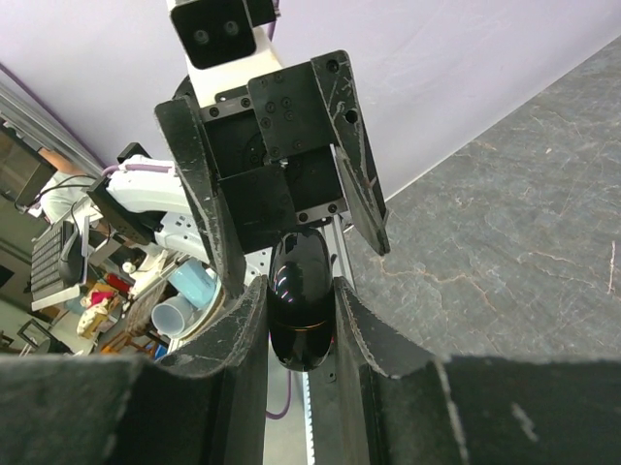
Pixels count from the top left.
- distance from camera to pixel 341,290: 127 millimeters
- depth reading for pixel 552,88: 655 millimeters
- pixel 404,366 camera depth: 67 millimeters
- straight-line distance pixel 425,389 to pixel 552,88: 787 millimeters
- camera depth of pixel 425,389: 42 millimeters
- depth of pixel 440,325: 512 millimeters
- deeper object, pixel 220,29 vs pixel 583,86: pixel 583,86
